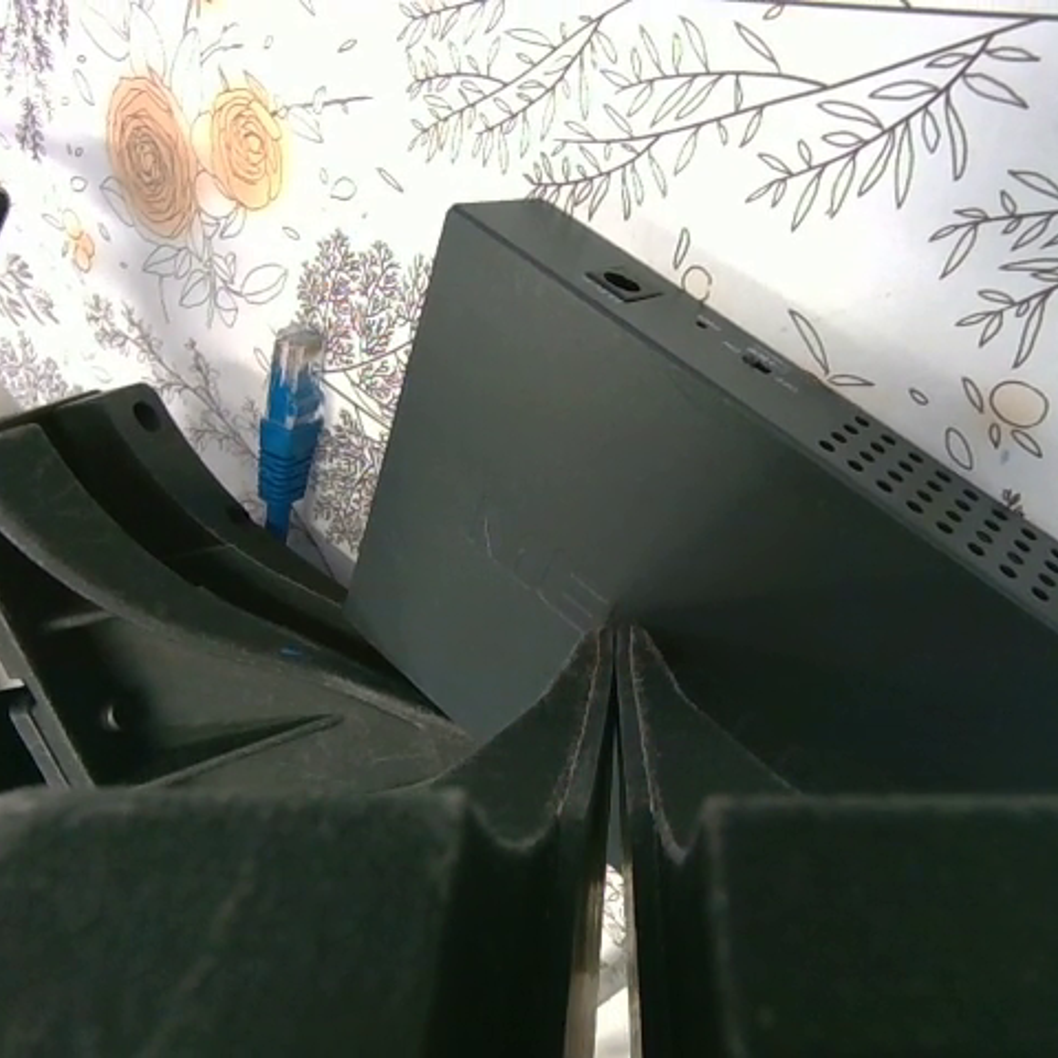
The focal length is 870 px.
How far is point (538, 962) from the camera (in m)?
0.06
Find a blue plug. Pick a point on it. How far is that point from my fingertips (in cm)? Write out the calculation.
Where the fingertips would meet: pixel (616, 650), depth ≈ 14.9 cm
Blue plug: pixel (294, 419), depth ≈ 21.4 cm
Forward = object depth - fingertip depth = 21.4 - 14.9 = 6.5 cm
Right of the fingertips ≈ -8.0 cm
Down from the fingertips ≈ -4.8 cm
Total distance = √(forward² + right² + down²) = √(6.5² + (-8.0)² + (-4.8)²) = 11.4 cm
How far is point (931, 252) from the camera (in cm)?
12.7
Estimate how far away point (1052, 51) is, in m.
0.11
